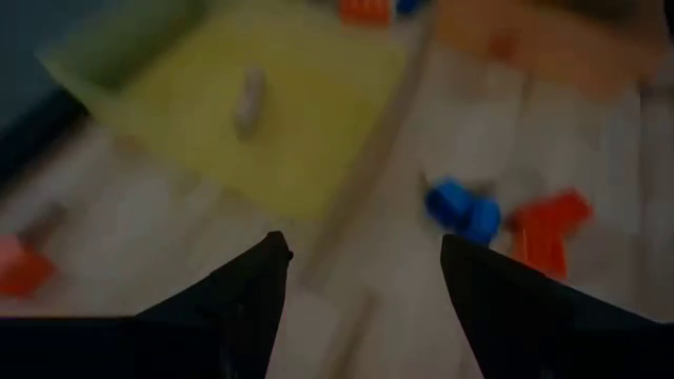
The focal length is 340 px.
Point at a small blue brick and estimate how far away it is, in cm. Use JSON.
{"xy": [448, 200], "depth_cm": 28.1}
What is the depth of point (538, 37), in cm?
38.3
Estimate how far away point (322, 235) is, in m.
0.288
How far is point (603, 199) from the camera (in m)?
0.338
